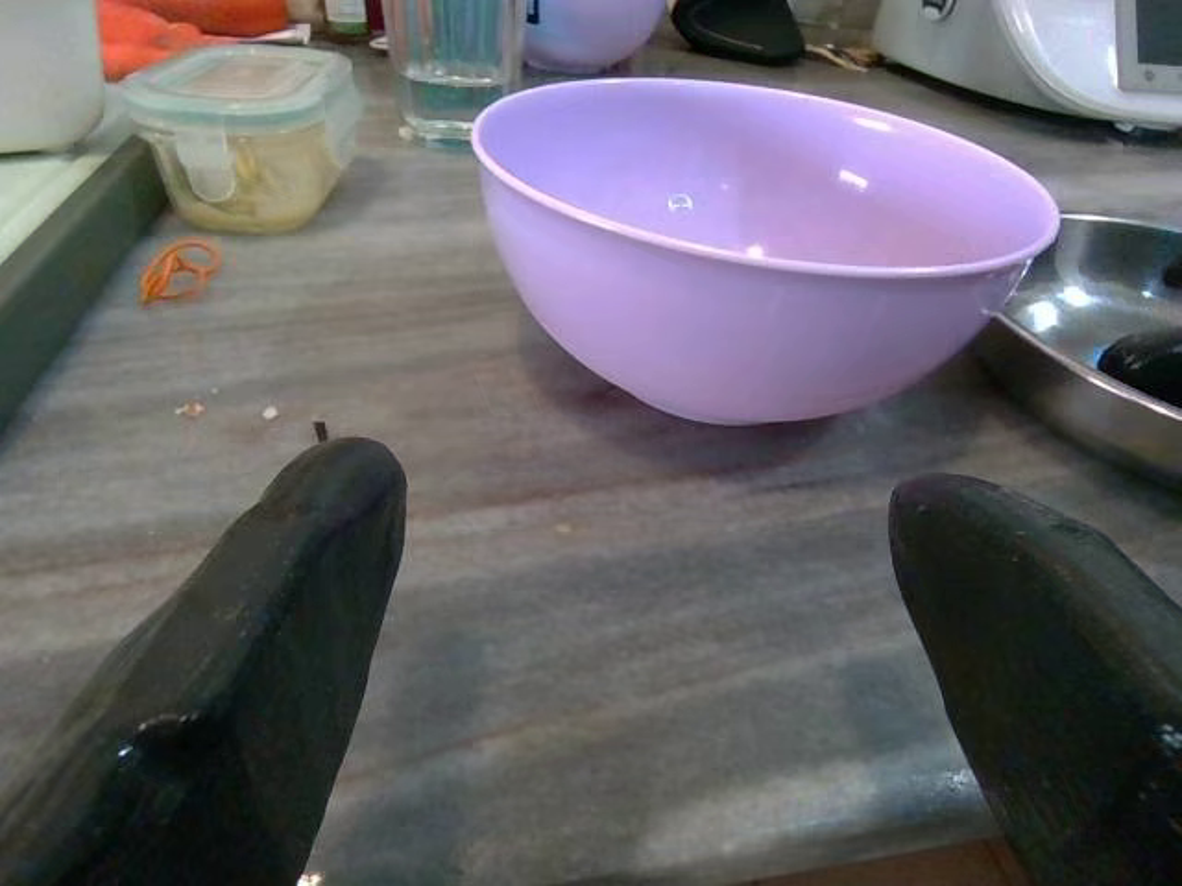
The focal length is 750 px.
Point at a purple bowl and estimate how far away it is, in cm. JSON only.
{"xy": [699, 207], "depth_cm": 25.1}
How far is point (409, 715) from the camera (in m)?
0.13
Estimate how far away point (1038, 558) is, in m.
0.07
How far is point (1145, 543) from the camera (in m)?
0.17
